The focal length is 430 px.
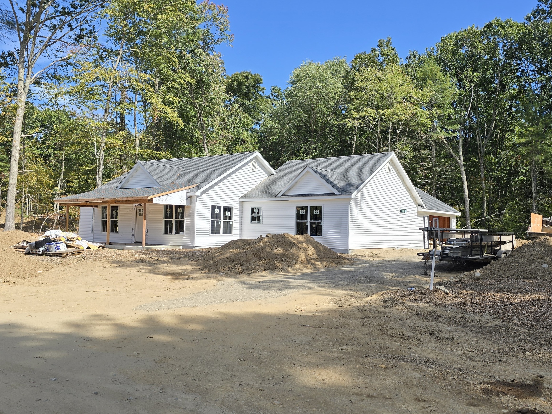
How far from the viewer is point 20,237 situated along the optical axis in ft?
65.2

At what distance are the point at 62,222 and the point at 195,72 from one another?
17048 mm

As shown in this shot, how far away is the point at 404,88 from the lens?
114 feet

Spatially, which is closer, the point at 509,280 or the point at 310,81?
the point at 509,280

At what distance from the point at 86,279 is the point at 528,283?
11963mm

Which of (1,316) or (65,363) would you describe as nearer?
(65,363)

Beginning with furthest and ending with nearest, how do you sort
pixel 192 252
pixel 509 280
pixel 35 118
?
pixel 35 118
pixel 192 252
pixel 509 280

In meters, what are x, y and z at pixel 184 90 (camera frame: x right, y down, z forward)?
(-8.03, -10.29, 37.95)

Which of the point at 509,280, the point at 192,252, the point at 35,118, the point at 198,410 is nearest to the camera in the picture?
the point at 198,410

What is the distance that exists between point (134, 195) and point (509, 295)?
1851cm

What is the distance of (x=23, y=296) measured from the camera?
10477mm

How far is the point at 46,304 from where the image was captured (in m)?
9.35

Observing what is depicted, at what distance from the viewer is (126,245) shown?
2344cm

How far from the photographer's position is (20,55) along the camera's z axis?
2333 cm

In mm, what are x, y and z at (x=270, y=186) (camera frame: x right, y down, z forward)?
(-325, -1215, 25322)

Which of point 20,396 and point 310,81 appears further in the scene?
point 310,81

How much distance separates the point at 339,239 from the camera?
2108 cm

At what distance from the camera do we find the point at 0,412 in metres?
3.62

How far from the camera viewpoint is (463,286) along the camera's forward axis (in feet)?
32.6

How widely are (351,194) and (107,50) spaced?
20.9m

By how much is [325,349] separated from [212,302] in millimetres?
4207

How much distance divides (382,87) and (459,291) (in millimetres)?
29857

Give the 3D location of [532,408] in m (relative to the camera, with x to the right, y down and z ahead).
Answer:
(2.25, 1.77, 3.67)
